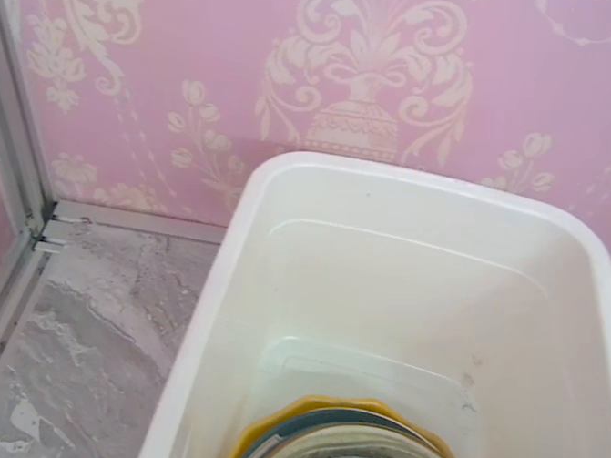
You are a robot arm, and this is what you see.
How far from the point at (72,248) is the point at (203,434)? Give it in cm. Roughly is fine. Approximately 30 centimeters.
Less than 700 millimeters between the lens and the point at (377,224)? Yes.
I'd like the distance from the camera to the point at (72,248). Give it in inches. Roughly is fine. Approximately 23 inches.
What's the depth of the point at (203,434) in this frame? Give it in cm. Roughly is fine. Approximately 36 centimeters.
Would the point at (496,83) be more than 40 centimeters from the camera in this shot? Yes.
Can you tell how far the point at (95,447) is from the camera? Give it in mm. Approximately 459 millimeters.
